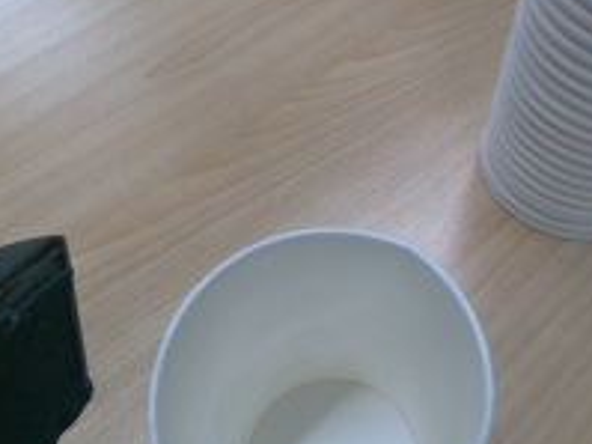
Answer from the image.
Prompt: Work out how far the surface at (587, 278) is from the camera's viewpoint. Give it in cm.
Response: 22.3

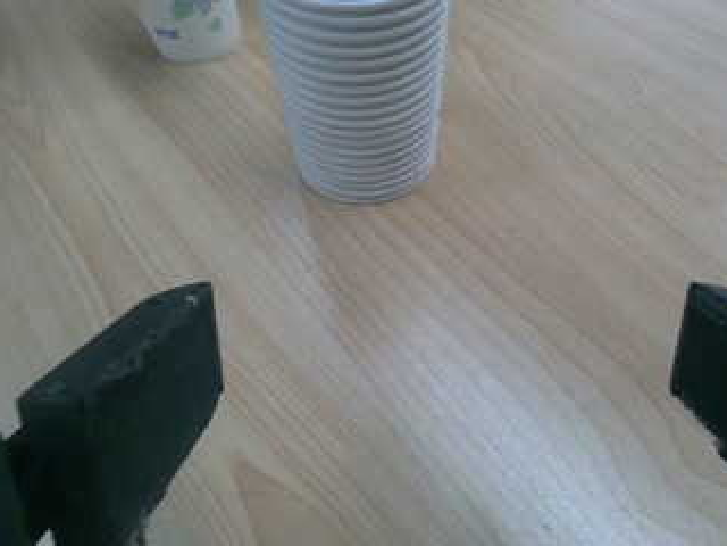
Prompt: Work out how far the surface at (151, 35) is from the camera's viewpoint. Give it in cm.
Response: 30.2

